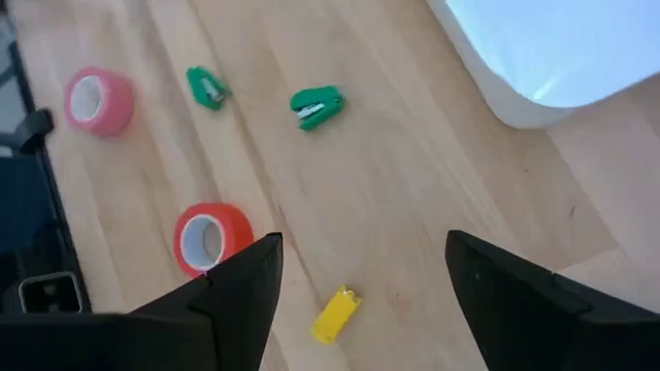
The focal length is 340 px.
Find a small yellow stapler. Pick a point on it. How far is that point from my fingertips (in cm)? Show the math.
Where the fingertips would meet: at (362, 244), depth: about 10.9 cm
Small yellow stapler: at (334, 313), depth: about 22.6 cm
Forward = object depth - fingertip depth = 22.6 - 10.9 = 11.7 cm
Right of the fingertips: about -0.7 cm
Down from the fingertips: about 6.7 cm
Total distance = sqrt(forward^2 + right^2 + down^2) = sqrt(11.7^2 + (-0.7)^2 + 6.7^2) = 13.5 cm
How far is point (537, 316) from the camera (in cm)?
6.5
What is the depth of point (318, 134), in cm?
26.0
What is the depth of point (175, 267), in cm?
29.7
